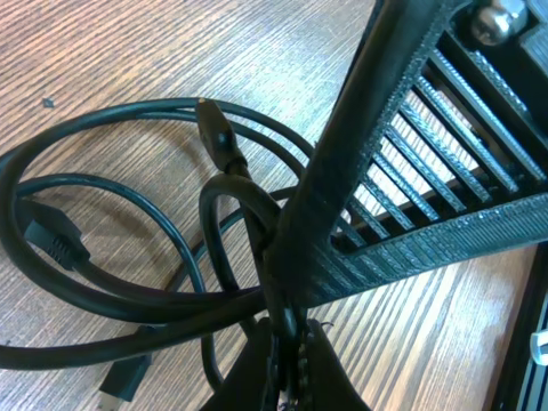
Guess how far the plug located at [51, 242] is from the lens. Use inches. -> 5.5
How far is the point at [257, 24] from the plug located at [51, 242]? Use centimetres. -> 18.4
